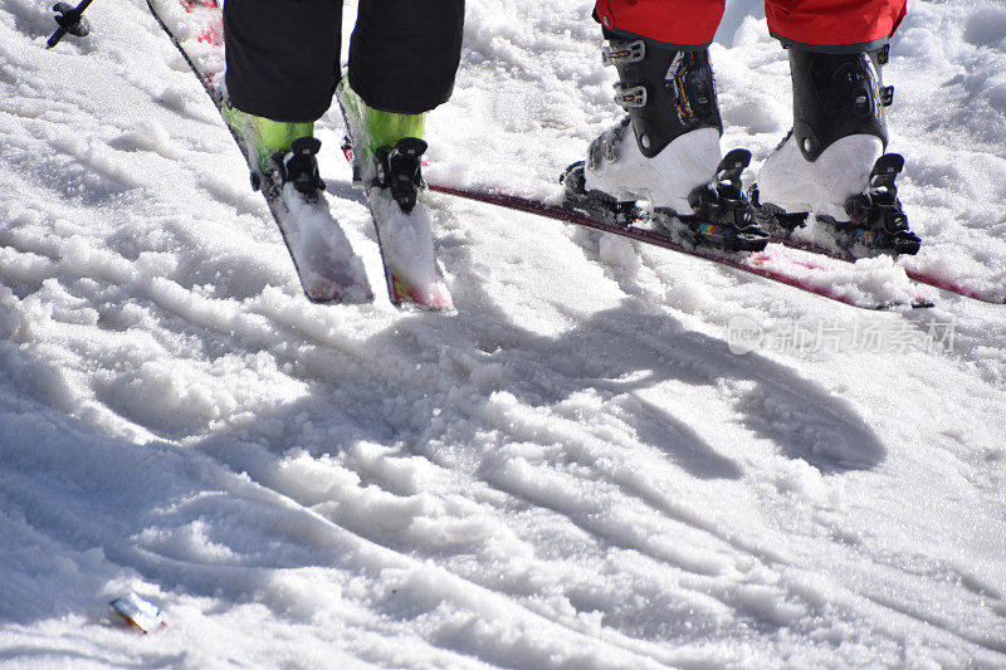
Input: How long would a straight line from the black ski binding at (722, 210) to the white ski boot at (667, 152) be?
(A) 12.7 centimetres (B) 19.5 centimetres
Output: (A) 12.7 centimetres
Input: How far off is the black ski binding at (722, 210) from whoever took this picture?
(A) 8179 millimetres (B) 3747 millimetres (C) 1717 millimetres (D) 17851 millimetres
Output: (C) 1717 millimetres
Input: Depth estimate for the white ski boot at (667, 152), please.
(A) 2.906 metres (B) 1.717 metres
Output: (B) 1.717 metres
